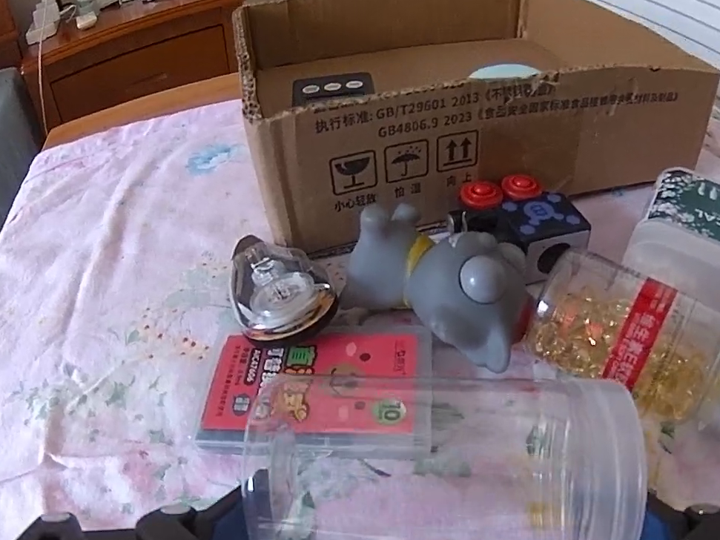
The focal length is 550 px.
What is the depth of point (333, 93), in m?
0.312
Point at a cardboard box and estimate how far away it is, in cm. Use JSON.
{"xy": [619, 105], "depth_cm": 25.0}
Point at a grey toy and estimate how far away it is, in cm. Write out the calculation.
Location: (463, 286)
Opposite edges: (357, 244), (528, 319)
Apparent size = sqrt((528 - 357)**2 + (319 - 244)**2) = 187 px
Real size ~ 7.0 cm
Depth = focal length * real size / apparent size = 550 * 7.0 / 187 = 20.6 cm
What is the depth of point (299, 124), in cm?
20.0
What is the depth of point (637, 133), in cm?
26.7
